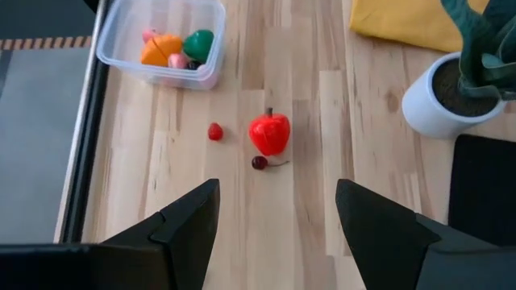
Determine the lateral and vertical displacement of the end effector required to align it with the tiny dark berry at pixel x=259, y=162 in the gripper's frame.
1.2cm to the left, 9.4cm down
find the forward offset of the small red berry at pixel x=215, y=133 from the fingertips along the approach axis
28.0cm
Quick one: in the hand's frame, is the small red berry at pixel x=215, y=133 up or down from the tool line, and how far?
5.9cm down
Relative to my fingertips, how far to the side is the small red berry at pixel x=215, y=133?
7.7cm to the left
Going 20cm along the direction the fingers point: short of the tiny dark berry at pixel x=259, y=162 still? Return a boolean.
true
